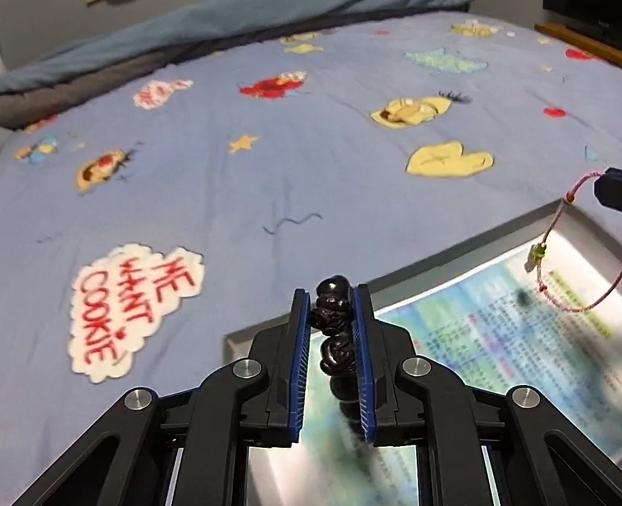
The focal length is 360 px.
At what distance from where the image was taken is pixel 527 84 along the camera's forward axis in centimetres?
48.2

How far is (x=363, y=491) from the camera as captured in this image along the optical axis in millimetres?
174

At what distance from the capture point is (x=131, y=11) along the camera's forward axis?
4.943 feet

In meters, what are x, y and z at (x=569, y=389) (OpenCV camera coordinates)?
(0.168, 0.097, 0.180)

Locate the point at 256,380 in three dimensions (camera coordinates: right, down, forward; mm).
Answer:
(-12, 28, 76)

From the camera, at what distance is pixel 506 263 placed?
10.16 inches

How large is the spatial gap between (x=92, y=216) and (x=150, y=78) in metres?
0.56

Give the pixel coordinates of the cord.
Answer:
(566, 258)

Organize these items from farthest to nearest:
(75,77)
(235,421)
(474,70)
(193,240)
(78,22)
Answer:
(78,22)
(75,77)
(474,70)
(193,240)
(235,421)

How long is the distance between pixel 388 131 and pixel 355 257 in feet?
0.71

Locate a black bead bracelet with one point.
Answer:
(333, 328)

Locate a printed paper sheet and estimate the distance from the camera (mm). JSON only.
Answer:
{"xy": [508, 351], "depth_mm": 213}

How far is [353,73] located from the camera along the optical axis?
599 millimetres

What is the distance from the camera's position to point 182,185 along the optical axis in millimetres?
422

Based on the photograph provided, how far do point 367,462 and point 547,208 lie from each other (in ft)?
0.79

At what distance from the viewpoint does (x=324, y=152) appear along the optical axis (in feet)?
1.39

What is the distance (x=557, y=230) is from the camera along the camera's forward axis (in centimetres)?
26.3

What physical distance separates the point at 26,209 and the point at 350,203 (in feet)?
1.69

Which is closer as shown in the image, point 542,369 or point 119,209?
point 542,369

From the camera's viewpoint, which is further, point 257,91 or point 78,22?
point 78,22
